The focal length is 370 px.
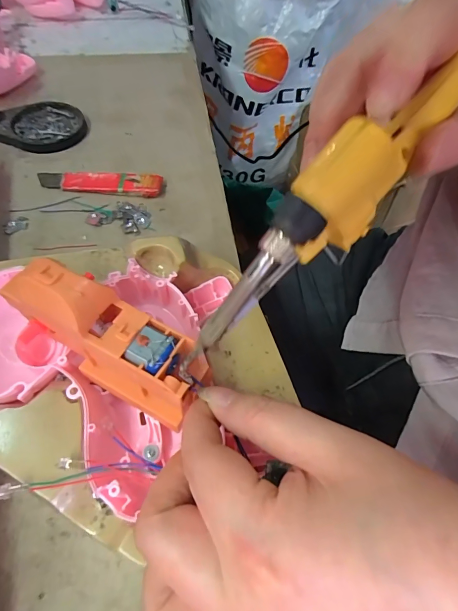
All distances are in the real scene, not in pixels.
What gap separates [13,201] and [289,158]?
683 mm

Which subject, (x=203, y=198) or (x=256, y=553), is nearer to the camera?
(x=256, y=553)

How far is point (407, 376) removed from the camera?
233mm

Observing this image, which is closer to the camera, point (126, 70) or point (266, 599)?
point (266, 599)

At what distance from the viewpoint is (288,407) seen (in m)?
0.134

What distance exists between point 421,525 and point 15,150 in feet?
1.315

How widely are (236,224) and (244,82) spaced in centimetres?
29.5

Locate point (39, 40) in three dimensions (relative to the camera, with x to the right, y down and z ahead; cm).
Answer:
(-23.5, -32.9, 45.6)

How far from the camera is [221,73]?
0.684 metres

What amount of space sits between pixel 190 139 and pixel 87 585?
34.6 centimetres

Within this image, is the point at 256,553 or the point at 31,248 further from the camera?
the point at 31,248

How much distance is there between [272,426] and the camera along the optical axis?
0.427 ft

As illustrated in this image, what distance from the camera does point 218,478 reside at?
11.3cm

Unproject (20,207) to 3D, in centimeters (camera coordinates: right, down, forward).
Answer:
(-17.0, -8.0, 29.9)

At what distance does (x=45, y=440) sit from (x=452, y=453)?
0.218 metres

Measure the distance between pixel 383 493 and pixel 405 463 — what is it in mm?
14

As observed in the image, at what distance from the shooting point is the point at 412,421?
0.756 feet

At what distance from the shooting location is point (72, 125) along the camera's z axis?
0.353 meters

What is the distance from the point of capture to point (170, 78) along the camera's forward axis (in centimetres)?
40.2

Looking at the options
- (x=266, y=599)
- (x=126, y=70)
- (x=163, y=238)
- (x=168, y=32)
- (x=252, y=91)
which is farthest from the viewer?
(x=252, y=91)

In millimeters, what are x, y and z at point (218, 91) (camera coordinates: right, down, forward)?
(-21, -439, 750)

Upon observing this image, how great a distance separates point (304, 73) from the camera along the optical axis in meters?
0.727

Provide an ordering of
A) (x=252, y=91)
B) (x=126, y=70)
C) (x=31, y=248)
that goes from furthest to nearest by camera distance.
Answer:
1. (x=252, y=91)
2. (x=126, y=70)
3. (x=31, y=248)
